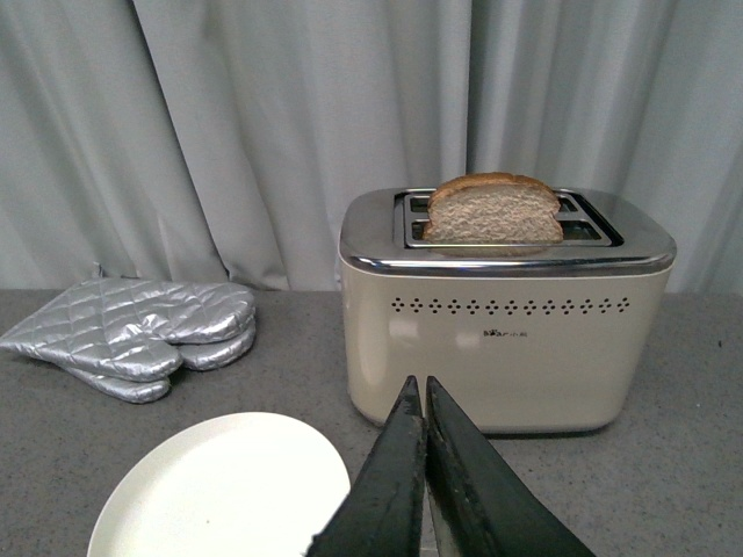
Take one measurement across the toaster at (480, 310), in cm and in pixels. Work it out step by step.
Physical size ≈ 23.7 cm
Edges: (344, 310), (656, 310)
Size in the image = 656 - 344 = 312 px
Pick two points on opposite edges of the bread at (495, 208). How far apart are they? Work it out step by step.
Physical size ≈ 9.2 cm
Edges: (428, 208), (558, 208)
Size in the image = 558 - 428 = 130 px
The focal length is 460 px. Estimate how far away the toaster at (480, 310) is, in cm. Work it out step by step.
Depth = focal length · physical size / size in the image = 460 · 23.7 / 312 = 34.9 cm
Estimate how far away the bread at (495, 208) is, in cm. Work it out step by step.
Depth = focal length · physical size / size in the image = 460 · 9.2 / 130 = 32.6 cm
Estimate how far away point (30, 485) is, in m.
0.384
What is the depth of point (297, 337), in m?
0.548
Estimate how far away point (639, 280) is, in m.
0.323
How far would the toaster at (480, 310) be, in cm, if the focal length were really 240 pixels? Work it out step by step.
Depth = focal length · physical size / size in the image = 240 · 23.7 / 312 = 18.2 cm
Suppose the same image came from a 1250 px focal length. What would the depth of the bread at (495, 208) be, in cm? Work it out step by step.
Depth = focal length · physical size / size in the image = 1250 · 9.2 / 130 = 88.5 cm
